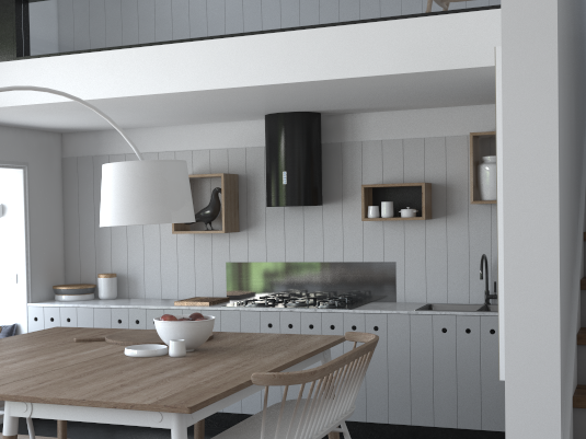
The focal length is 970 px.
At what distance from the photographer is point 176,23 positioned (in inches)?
226

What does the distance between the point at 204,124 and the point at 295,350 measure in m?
3.30

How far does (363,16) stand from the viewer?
211 inches

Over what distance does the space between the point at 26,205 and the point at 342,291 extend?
2.59 m

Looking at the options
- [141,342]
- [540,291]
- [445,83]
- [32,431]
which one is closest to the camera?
[540,291]

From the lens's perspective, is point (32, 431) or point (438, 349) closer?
point (32, 431)

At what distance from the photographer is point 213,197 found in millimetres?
7464

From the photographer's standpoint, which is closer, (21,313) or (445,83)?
(445,83)

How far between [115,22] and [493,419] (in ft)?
11.5

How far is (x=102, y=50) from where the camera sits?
581 centimetres

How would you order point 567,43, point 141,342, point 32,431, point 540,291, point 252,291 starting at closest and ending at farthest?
point 540,291, point 567,43, point 141,342, point 32,431, point 252,291

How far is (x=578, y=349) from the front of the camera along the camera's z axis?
3.81 metres

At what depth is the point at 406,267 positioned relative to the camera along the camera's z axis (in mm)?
7167

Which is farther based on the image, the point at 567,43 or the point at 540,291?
the point at 567,43

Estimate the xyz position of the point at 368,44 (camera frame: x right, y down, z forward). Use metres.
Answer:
(0.39, -0.94, 5.29)

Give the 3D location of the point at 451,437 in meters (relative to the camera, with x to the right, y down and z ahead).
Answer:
(1.05, 1.44, 6.51)

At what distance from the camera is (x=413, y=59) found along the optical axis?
521 cm

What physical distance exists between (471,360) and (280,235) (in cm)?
180

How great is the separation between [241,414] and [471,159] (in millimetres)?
2416

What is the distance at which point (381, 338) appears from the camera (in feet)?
21.8

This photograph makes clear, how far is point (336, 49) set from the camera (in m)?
5.34

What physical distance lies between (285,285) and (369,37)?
2.68 meters

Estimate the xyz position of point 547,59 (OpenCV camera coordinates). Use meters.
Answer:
(0.82, -0.52, 3.28)
